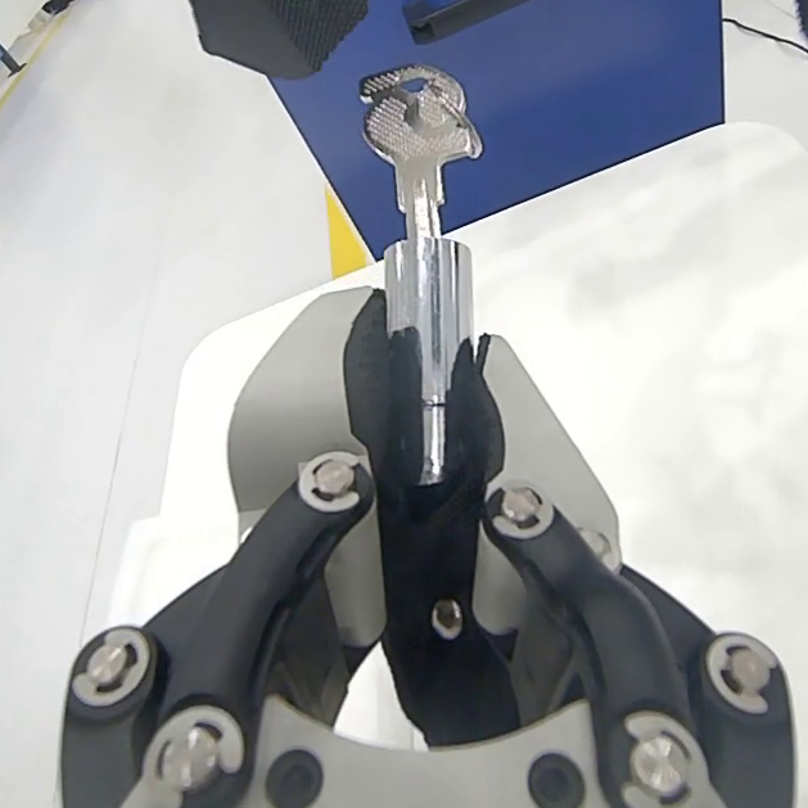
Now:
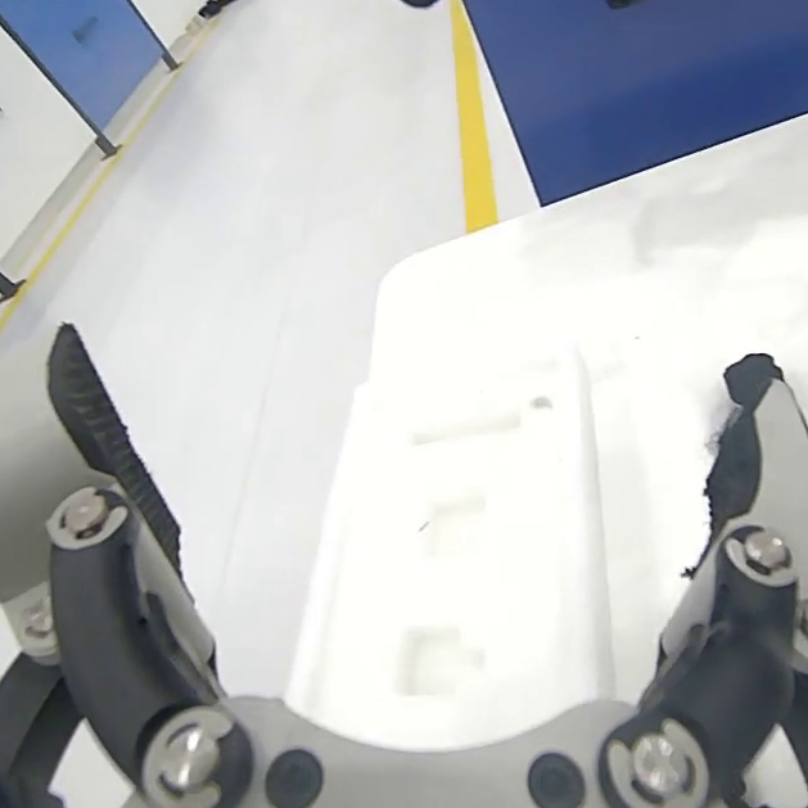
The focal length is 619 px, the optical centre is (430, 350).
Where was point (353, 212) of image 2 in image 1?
[212, 232]
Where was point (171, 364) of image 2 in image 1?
[13, 414]
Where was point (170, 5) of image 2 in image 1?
[8, 2]
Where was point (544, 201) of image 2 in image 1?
[375, 253]
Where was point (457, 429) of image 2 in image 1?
hidden
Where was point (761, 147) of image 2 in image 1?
[592, 195]
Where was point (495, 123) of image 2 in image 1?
hidden
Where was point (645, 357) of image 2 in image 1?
hidden
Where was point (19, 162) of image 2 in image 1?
out of view
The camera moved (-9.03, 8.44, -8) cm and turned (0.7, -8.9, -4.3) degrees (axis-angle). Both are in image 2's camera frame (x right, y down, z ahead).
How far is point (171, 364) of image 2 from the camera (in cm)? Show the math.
Same point in image 1: (13, 414)
Lens distortion: too large to triangulate
Depth: about 198.6 cm
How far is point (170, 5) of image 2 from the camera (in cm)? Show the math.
Same point in image 1: (8, 2)
Lens distortion: too large to triangulate
Depth: about 519.4 cm
